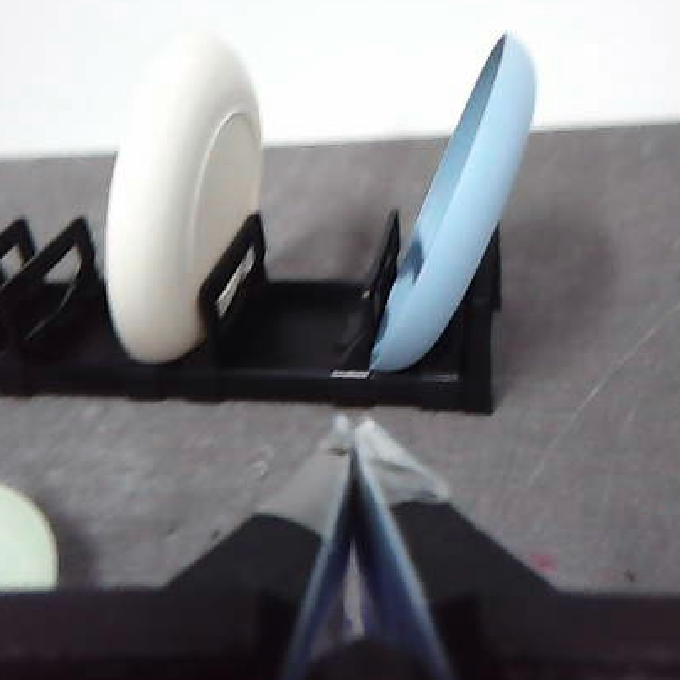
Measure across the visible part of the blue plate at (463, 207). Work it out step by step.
Real size ~ 18.0 cm
Opposite edges: (398, 369), (525, 51)
Size in the image = sqrt((525 - 398)**2 + (369 - 51)**2) = 342 px
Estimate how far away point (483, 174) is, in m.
0.349
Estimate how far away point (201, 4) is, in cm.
77.1
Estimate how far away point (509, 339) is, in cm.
48.6
